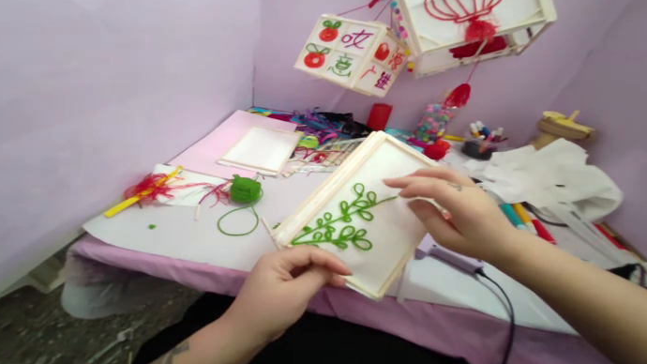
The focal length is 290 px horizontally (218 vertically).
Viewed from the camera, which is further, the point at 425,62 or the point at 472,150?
the point at 472,150

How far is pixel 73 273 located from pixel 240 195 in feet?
0.800

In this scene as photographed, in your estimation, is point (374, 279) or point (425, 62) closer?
point (374, 279)

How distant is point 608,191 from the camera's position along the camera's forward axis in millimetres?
520

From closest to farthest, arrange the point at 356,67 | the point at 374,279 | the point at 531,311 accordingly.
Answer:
the point at 374,279
the point at 531,311
the point at 356,67

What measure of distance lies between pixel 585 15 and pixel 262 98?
807 mm

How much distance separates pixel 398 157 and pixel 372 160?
3.4 centimetres

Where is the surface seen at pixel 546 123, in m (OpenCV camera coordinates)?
(0.460, -0.162, 0.601)

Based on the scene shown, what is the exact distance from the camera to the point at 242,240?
42.0 cm

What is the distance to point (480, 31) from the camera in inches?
16.25

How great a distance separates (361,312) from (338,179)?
19.9 centimetres

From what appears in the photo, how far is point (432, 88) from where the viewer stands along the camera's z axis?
73.1 cm

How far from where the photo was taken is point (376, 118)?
0.769 m

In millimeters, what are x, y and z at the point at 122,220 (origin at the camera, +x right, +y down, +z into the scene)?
(-277, 68, 415)

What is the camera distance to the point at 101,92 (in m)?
0.320

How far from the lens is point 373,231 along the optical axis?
0.318 m

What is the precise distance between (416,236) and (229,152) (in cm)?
40.6

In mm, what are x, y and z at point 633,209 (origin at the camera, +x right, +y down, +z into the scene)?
(545, 61, 547)

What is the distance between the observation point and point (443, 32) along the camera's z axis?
1.427 ft

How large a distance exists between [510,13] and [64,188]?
0.666 metres

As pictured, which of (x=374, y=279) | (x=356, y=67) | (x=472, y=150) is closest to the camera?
(x=374, y=279)

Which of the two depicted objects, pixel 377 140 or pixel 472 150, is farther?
pixel 472 150

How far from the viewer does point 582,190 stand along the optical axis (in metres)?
0.541
